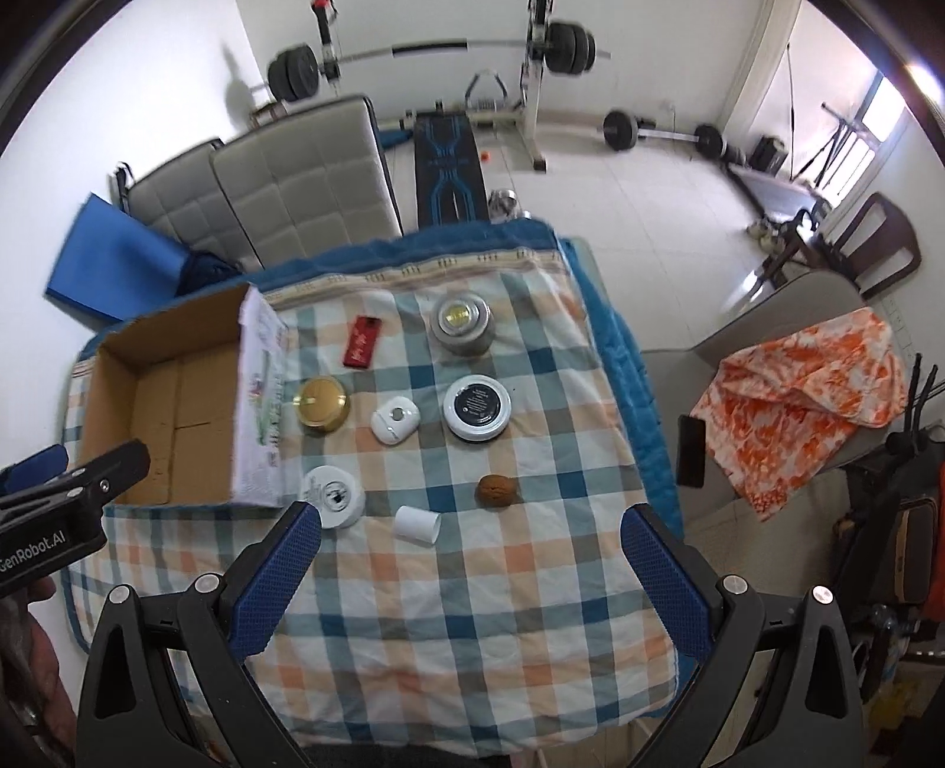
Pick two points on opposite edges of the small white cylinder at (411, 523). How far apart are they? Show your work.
Physical size ~ 5.4 cm
Opposite edges: (394, 518), (439, 531)
Size in the image = sqrt((439 - 394)**2 + (531 - 518)**2) = 47 px
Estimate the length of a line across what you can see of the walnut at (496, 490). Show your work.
Physical size ~ 4.9 cm
Opposite edges: (475, 490), (518, 490)
Size in the image = 518 - 475 = 43 px
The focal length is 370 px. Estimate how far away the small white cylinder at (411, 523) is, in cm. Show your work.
Distance from the camera = focal length * physical size / size in the image = 370 * 5.4 / 47 = 42.5 cm
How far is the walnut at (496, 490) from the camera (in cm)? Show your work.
Distance from the camera = focal length * physical size / size in the image = 370 * 4.9 / 43 = 42.2 cm
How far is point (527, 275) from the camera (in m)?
0.476
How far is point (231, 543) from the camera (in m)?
0.388
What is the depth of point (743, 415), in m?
0.690
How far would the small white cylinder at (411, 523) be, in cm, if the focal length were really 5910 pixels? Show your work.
Distance from the camera = focal length * physical size / size in the image = 5910 * 5.4 / 47 = 679.0 cm
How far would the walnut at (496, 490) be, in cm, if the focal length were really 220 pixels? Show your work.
Distance from the camera = focal length * physical size / size in the image = 220 * 4.9 / 43 = 25.1 cm
